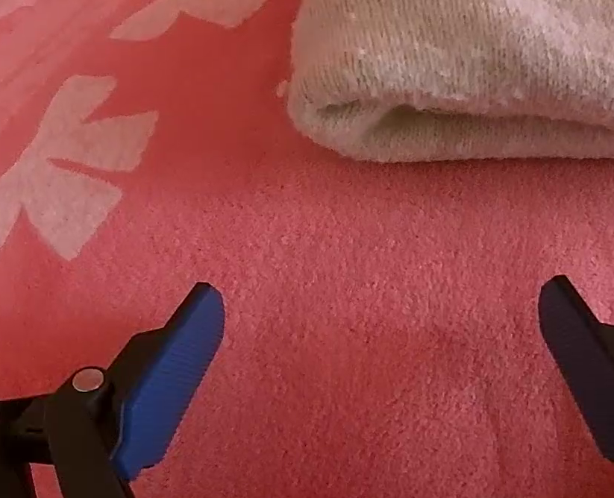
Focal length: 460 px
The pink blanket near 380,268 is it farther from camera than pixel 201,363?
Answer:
yes
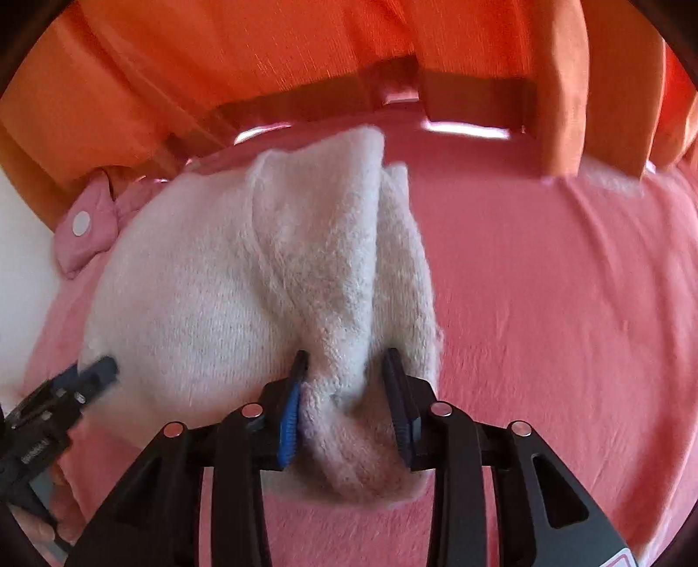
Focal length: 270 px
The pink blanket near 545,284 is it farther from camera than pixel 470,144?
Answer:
no
